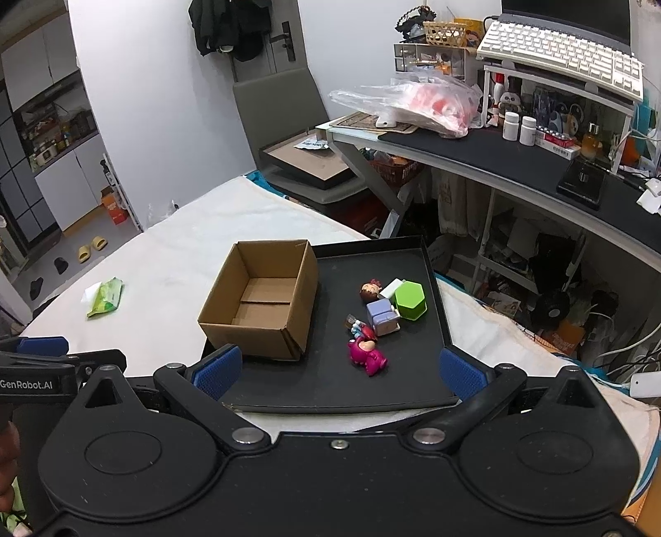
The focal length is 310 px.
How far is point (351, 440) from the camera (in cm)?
5.6
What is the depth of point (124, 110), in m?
1.239
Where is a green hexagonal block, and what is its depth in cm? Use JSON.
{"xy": [409, 295], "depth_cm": 48.6}
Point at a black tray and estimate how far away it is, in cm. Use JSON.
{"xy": [324, 383], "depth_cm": 44.9}
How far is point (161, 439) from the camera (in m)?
0.048
